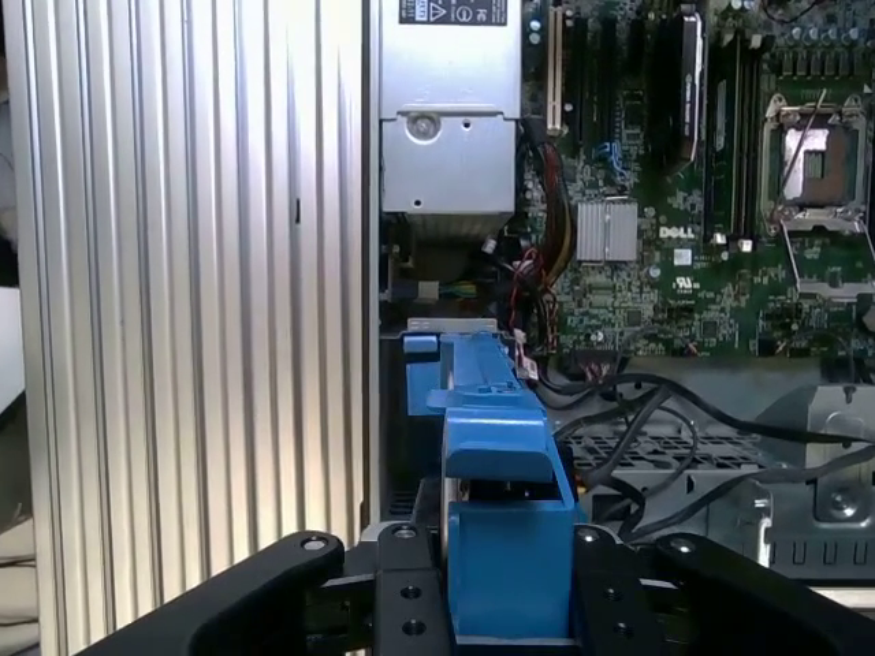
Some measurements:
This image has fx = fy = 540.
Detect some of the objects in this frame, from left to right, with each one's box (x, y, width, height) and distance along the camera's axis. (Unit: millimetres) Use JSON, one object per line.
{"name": "black cable", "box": [539, 358, 24, 37], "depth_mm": 400}
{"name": "black cable", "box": [554, 390, 102, 51], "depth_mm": 397}
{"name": "green computer motherboard", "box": [555, 0, 320, 357], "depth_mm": 395}
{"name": "black cable", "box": [602, 476, 45, 62], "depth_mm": 318}
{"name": "black cable", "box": [618, 495, 30, 48], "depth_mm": 319}
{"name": "black cable", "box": [626, 446, 249, 97], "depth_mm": 290}

